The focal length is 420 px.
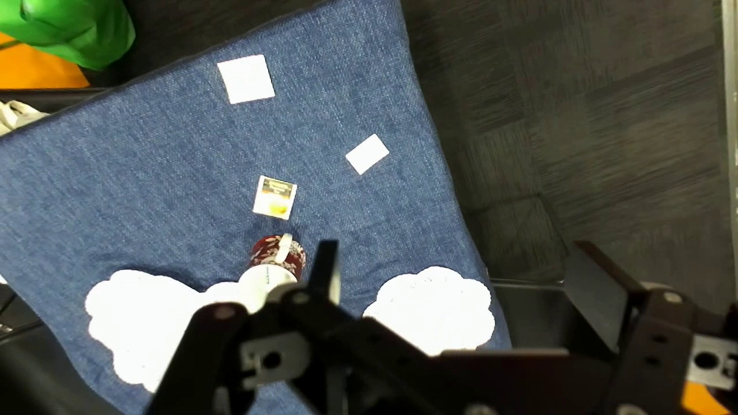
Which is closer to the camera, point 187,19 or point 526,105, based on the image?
point 187,19

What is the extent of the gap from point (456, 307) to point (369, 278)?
0.595ft

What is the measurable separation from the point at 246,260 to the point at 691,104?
5.204 feet

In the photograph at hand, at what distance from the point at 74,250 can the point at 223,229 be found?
246 mm

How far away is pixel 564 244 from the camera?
169.7 centimetres

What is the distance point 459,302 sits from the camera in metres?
0.80

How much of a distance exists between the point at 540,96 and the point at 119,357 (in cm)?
140.0

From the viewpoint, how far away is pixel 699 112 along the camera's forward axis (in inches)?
58.50

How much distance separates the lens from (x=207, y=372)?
0.09 meters

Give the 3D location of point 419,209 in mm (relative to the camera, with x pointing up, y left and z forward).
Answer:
(-1, -78, 707)

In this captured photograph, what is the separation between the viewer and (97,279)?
72.5 cm

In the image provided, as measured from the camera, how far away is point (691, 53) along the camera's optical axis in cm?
140.3

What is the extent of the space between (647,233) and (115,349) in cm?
182.1

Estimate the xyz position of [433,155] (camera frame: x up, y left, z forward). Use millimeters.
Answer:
(84, -97, 673)

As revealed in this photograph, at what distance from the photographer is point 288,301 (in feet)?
0.37

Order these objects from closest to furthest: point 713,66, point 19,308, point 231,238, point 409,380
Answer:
point 409,380
point 231,238
point 19,308
point 713,66

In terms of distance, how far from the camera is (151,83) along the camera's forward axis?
0.59 m

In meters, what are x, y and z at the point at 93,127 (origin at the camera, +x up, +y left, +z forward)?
(0.117, 0.403, 0.612)

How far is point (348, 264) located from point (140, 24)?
3.636 ft

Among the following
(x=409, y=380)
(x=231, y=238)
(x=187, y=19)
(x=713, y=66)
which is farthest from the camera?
(x=713, y=66)

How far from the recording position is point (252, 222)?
0.70 m

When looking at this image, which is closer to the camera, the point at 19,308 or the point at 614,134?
the point at 19,308

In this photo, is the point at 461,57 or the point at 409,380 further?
the point at 461,57
